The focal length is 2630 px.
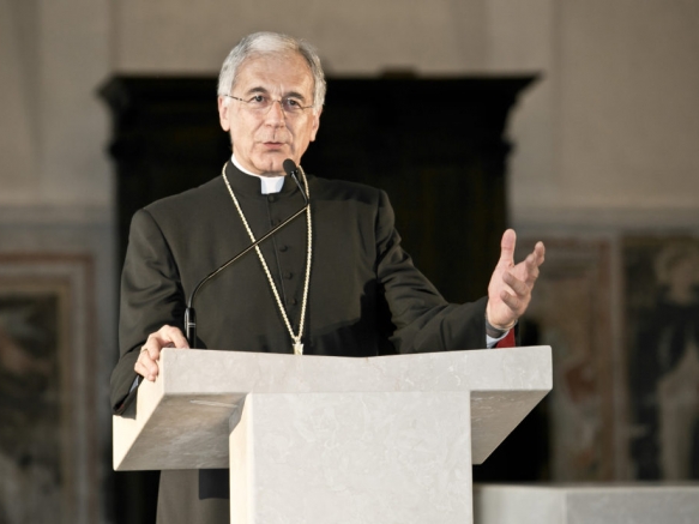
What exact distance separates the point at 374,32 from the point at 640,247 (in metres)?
2.24

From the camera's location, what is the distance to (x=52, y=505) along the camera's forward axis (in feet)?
50.2

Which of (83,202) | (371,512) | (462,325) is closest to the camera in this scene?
(371,512)

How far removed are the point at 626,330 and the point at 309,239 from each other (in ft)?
35.8

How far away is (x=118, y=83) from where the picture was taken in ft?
47.1

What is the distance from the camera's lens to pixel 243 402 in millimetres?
4508

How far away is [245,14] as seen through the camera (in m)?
16.4

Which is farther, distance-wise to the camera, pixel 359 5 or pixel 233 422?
pixel 359 5

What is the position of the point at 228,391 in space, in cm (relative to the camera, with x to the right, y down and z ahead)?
(-20, 21, 436)

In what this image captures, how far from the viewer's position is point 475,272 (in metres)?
14.9

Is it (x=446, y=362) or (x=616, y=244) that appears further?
(x=616, y=244)

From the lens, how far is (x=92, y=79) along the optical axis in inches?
620

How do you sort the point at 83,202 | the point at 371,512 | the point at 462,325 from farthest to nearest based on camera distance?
1. the point at 83,202
2. the point at 462,325
3. the point at 371,512

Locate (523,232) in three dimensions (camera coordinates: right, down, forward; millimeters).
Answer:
(1108, -191, 16767)

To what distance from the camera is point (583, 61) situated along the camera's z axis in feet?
56.3

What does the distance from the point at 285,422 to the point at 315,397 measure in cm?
7

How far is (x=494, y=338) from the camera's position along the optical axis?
5.39m

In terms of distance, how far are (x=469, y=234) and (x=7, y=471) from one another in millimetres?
2996

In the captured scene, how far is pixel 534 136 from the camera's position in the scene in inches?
669

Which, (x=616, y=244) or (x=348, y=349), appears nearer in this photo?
(x=348, y=349)

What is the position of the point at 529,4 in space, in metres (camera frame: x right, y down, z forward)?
(1.15, -1.65, 16.86)

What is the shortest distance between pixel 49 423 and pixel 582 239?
3.76 m

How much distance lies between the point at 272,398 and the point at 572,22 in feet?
42.6
